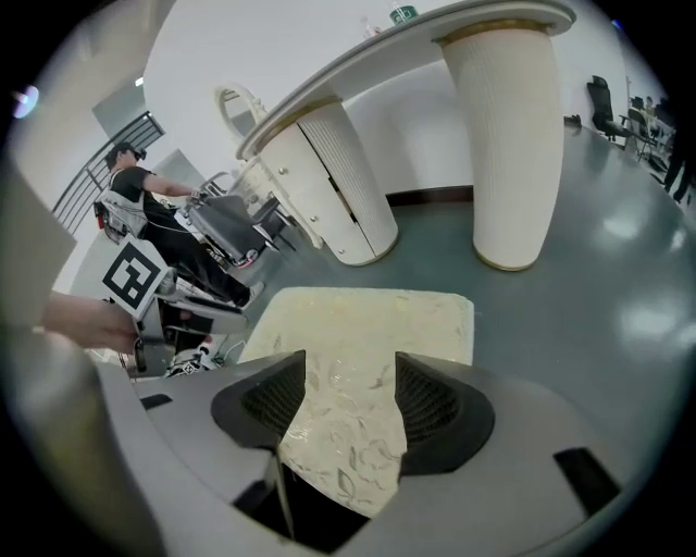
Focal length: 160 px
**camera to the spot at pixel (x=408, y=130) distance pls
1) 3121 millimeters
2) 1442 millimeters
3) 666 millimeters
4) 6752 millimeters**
3

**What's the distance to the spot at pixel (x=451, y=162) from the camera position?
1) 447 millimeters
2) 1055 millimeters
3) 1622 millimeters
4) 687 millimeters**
4

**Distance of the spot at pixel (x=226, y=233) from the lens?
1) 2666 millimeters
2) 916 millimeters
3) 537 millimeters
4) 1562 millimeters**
4

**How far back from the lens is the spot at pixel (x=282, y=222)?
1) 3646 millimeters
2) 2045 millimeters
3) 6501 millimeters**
2

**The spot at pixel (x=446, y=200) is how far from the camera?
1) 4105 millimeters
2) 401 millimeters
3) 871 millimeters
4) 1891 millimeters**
3

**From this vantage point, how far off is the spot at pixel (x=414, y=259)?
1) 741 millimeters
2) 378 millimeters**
1

